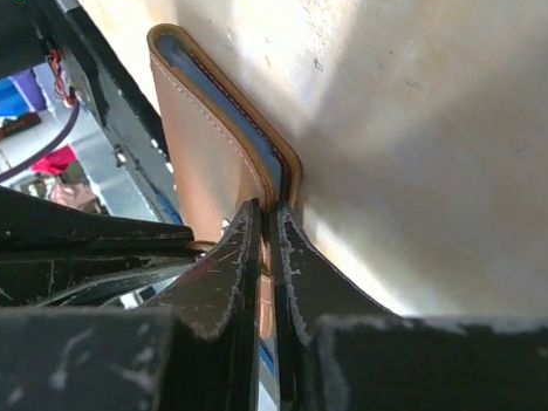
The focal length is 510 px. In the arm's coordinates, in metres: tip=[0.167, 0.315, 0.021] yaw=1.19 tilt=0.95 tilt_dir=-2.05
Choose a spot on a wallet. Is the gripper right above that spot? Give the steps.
Wallet: at (235, 161)
Going straight down, the gripper lands at: (299, 193)
Gap right in the image ≈ -0.017 m
Gap up in the image ≈ 0.007 m
Image right, in the arm's axes = (cos(yaw), sin(yaw)) = (cos(1.19), sin(1.19)) = (0.372, 0.928)
Image up, in the arm's axes = (-sin(yaw), cos(yaw)) = (-0.928, 0.372)
Move = gap right * image right + gap up * image up = -0.017 * (0.372, 0.928) + 0.007 * (-0.928, 0.372) = (-0.013, -0.013) m
Goal = tip + move = (0.167, 0.315) + (-0.013, -0.013) = (0.154, 0.302) m
Length of the move = sqrt((-0.013)^2 + (-0.013)^2) = 0.018 m
Lined up (within 0.02 m)? 0.018 < 0.02, so yes
